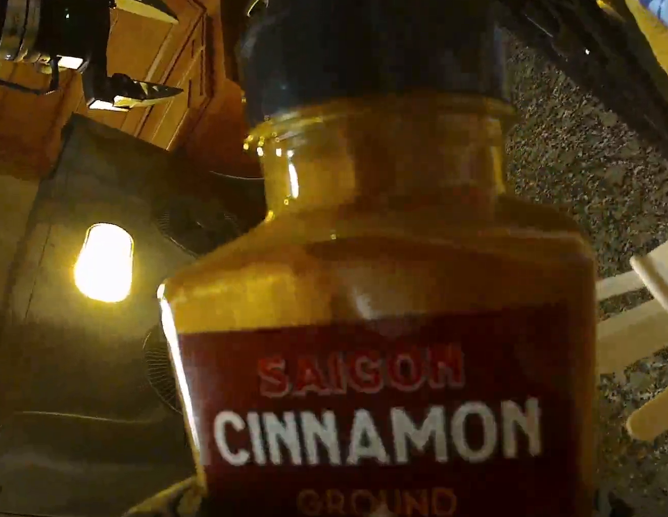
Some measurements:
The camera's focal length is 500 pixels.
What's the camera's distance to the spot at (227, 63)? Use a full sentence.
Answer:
The spot at (227, 63) has a depth from the camera of 124.1 centimeters.
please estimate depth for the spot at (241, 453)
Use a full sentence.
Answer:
The distance between the lens and the spot at (241, 453) is 8.8 centimeters.
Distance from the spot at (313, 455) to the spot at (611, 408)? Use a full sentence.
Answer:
As the crow flies, the spot at (611, 408) to the spot at (313, 455) is 50.2 centimeters.
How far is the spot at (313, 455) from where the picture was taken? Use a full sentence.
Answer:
As far as I can tell, the spot at (313, 455) is 8.2 centimeters from the camera.
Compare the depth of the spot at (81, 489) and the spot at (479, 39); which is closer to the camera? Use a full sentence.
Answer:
Looking at the spot at (81, 489) and the spot at (479, 39), the camera sits closer to the spot at (479, 39).
